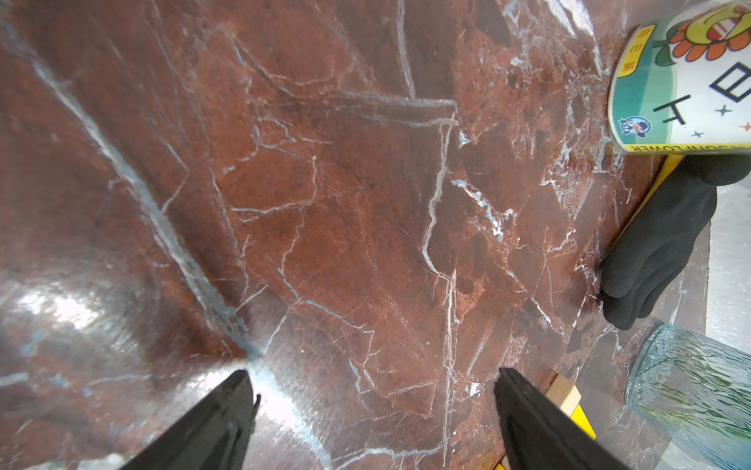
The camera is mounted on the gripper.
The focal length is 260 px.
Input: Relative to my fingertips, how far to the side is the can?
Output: Right: 0.177 metres
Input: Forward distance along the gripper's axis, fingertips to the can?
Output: 0.105 metres
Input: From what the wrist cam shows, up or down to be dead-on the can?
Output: Up
